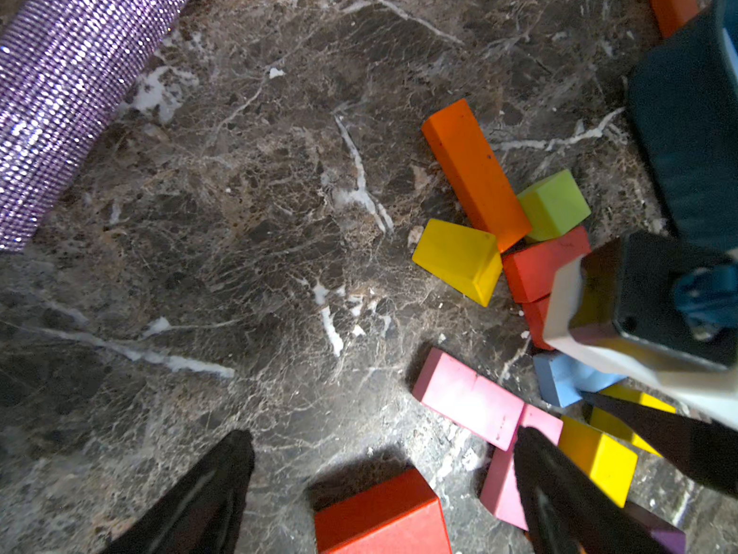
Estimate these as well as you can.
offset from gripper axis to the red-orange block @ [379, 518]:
Right by 1 millimeter, then down by 78 millimeters.
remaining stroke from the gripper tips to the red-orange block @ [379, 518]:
19 millimeters.
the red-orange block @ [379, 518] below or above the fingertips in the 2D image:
Below.
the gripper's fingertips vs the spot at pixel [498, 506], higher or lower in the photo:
Higher.
